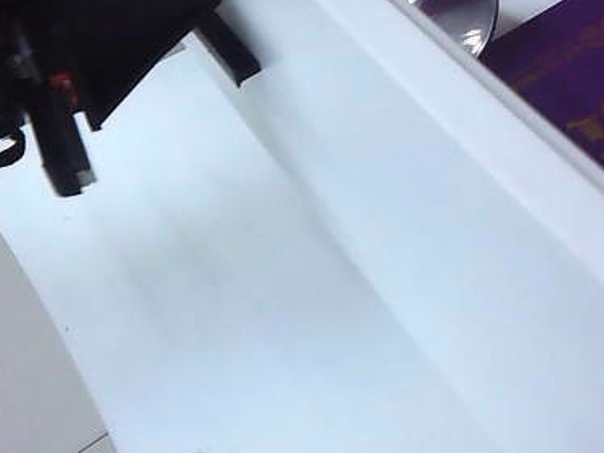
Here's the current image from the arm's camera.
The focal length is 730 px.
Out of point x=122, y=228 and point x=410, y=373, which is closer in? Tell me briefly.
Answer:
Point x=410, y=373, it seems.
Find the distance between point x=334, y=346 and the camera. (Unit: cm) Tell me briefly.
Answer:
Roughly 49.0 cm from the viewpoint.
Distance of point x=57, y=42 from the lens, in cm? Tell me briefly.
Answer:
Maybe 27.5 cm.
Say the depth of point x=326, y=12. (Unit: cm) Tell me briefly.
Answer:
23.0 cm.
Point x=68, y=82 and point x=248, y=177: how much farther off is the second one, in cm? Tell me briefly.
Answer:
About 27.7 cm.
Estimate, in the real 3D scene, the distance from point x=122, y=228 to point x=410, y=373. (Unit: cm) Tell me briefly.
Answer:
Around 23.6 cm, point to point.
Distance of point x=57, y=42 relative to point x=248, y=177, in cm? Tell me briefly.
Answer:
It's about 29.6 cm.
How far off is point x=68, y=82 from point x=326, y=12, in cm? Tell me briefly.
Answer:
Best guess: 11.7 cm.
